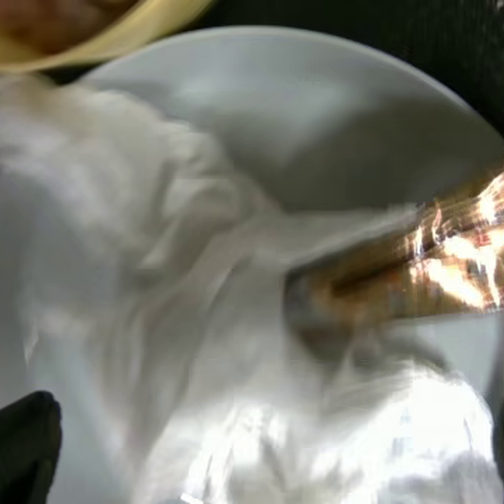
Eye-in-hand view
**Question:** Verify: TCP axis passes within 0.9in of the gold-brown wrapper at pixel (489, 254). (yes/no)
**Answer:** no

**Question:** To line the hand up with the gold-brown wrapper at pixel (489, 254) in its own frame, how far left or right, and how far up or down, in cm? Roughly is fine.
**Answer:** It's 4cm right and 3cm up.

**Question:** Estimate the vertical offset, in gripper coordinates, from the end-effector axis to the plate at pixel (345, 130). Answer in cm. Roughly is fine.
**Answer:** The gripper should go 5cm up.

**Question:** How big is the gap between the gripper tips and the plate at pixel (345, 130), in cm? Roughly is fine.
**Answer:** It measures 8cm.

